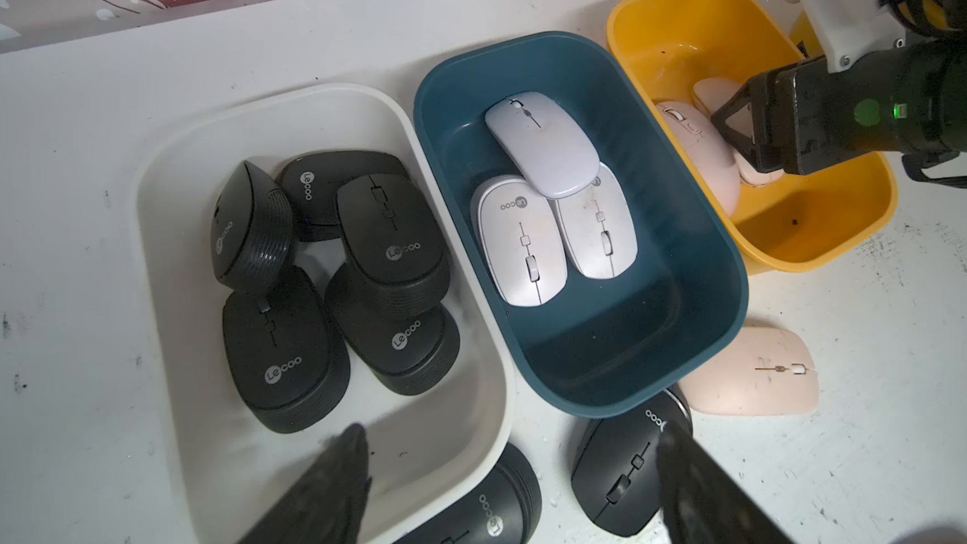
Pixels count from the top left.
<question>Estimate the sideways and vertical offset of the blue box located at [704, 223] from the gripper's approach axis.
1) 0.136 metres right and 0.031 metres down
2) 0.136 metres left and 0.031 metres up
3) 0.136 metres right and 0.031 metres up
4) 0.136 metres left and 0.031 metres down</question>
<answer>1</answer>
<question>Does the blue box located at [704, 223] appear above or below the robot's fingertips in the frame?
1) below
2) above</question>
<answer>2</answer>
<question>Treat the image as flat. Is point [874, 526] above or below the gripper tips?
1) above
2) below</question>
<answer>2</answer>
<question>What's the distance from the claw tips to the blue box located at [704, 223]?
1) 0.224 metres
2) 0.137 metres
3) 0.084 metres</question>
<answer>1</answer>
